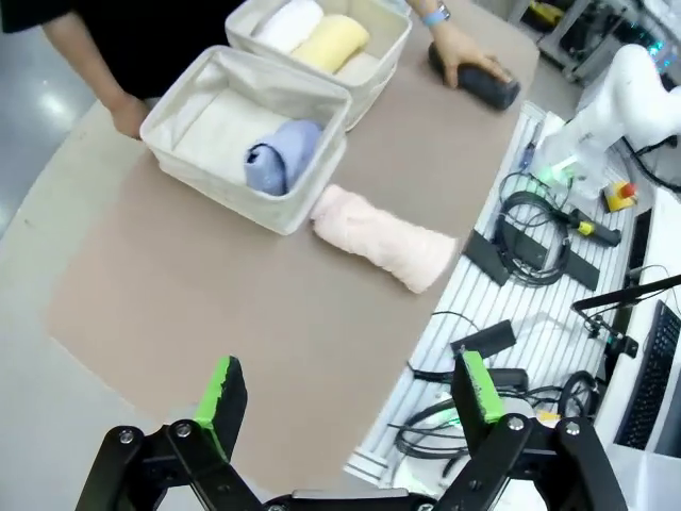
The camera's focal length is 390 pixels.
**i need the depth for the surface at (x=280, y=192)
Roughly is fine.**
551 millimeters

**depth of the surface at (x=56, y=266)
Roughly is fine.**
1359 millimeters

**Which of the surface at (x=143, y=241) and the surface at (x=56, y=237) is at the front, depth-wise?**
the surface at (x=143, y=241)

